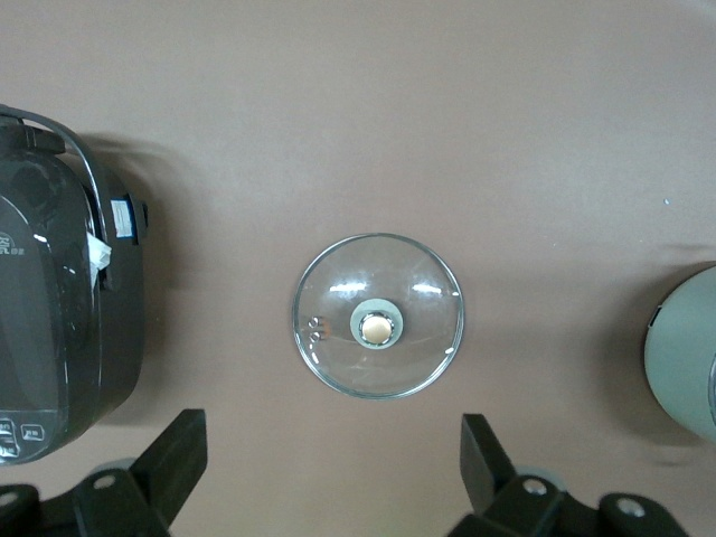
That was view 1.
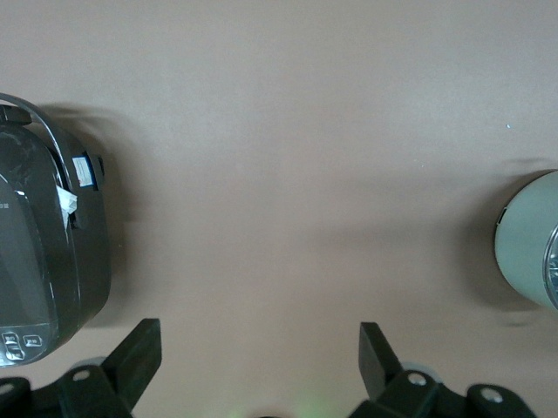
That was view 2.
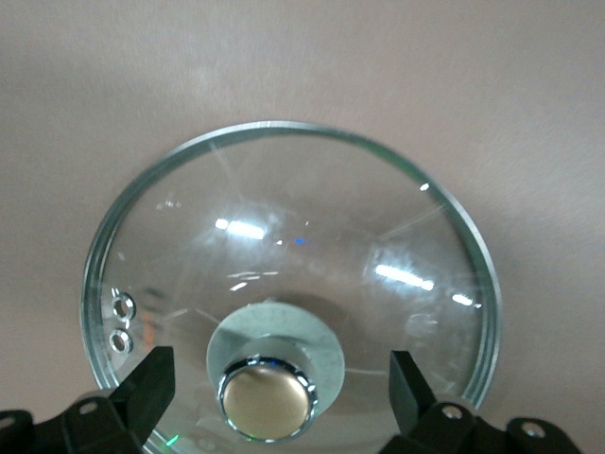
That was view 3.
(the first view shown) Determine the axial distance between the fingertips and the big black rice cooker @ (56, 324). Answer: Roughly 27.2 centimetres.
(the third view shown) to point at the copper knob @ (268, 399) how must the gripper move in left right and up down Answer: Left by 0.6 centimetres; down by 1.1 centimetres.
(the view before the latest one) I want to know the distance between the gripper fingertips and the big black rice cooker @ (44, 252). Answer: Roughly 41.2 centimetres.
